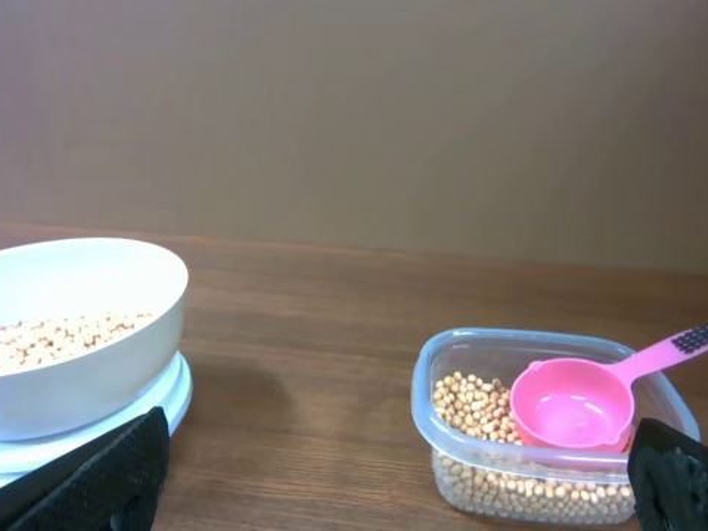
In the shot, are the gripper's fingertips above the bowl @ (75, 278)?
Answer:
No.
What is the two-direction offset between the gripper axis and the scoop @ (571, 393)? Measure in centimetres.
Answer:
Right by 11.6 centimetres; down by 14.6 centimetres.
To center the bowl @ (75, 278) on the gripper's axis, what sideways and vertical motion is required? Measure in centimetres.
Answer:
Left by 25.5 centimetres; down by 9.2 centimetres.
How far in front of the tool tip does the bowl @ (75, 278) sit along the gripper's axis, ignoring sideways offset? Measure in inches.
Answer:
Approx. 10.2 inches.
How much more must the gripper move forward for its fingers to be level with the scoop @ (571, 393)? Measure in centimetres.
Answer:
Approx. 19.2 centimetres.
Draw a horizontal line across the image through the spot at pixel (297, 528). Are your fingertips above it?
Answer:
Yes.
